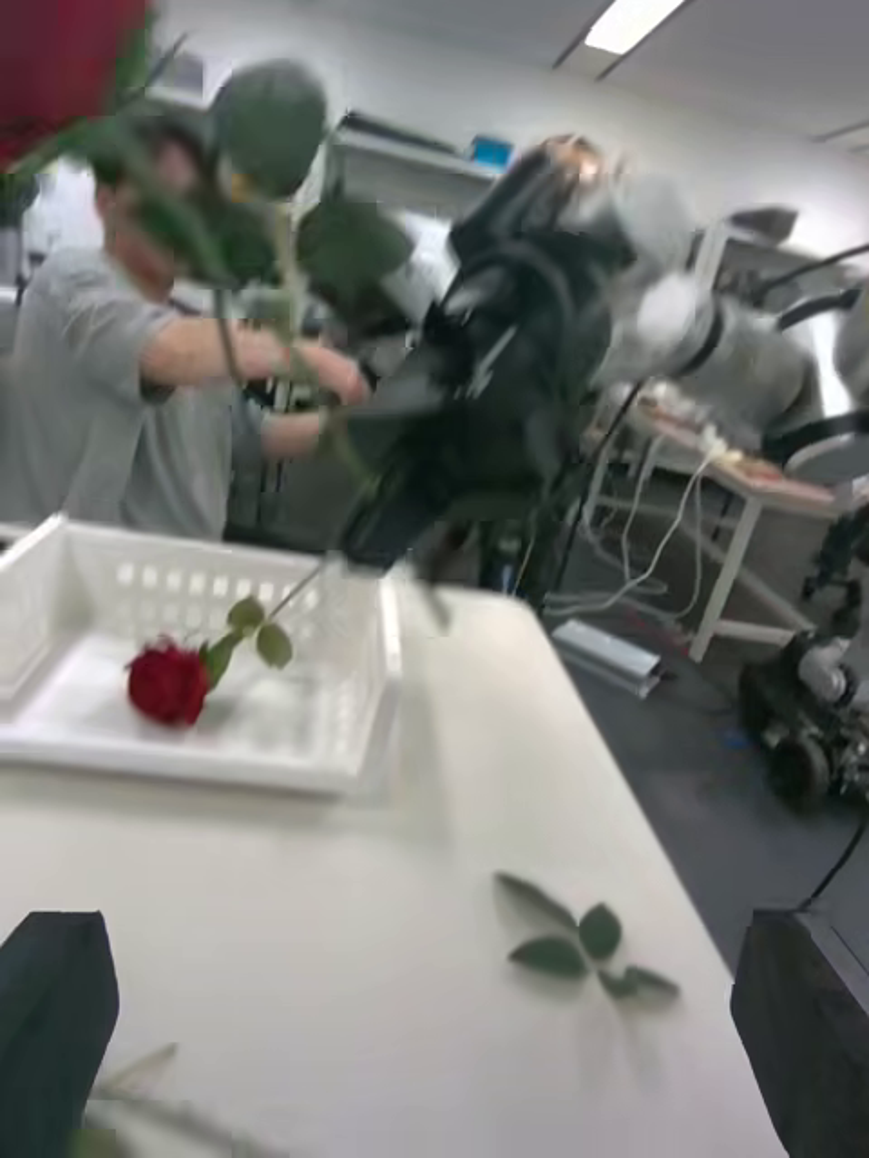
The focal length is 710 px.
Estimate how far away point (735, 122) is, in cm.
485.4
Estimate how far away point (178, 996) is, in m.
0.425
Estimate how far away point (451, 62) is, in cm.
472.4
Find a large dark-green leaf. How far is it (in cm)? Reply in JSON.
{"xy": [542, 954], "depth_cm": 49.8}
